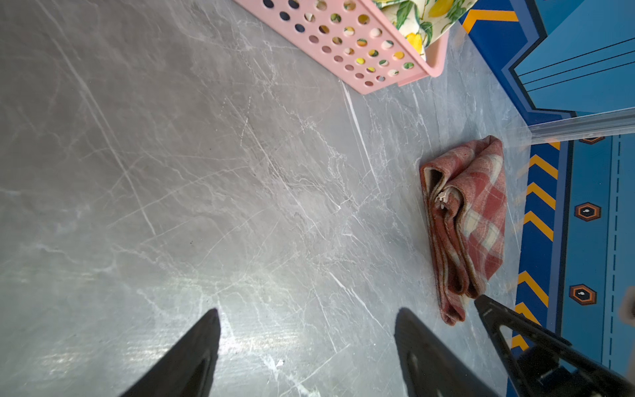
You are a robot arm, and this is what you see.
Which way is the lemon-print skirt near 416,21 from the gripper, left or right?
right

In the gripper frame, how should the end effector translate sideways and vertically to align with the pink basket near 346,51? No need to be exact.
right 0.04 metres, up 0.11 metres

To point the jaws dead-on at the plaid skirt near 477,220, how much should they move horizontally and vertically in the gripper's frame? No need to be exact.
right 0.28 metres, down 0.11 metres

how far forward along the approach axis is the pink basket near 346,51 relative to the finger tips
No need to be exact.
0.17 metres

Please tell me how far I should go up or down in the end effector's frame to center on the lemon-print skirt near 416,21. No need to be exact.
up 0.12 metres

